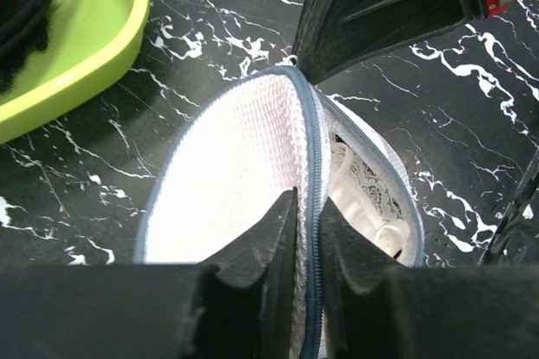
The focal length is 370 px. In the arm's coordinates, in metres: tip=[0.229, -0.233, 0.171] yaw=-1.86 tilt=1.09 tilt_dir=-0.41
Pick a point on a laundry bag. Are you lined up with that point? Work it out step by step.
Laundry bag: at (273, 139)
Spot straight below the gripper: (306, 202)
Error right in the image ~ -0.012 m
Error up in the image ~ 0.027 m
Image right, in the arm's axes = (cos(yaw), sin(yaw)) = (cos(-1.86), sin(-1.86)) = (-0.285, -0.958)
Image up, in the arm's axes = (-sin(yaw), cos(yaw)) = (0.958, -0.285)
Move = error right * image right + error up * image up = -0.012 * (-0.285, -0.958) + 0.027 * (0.958, -0.285) = (0.029, 0.004) m
Target = tip + move = (0.229, -0.233) + (0.029, 0.004) = (0.258, -0.229) m
Distance to move = sqrt(0.029**2 + 0.004**2) = 0.029 m
Lined up (within 0.02 m)? 0.029 >= 0.02, so no
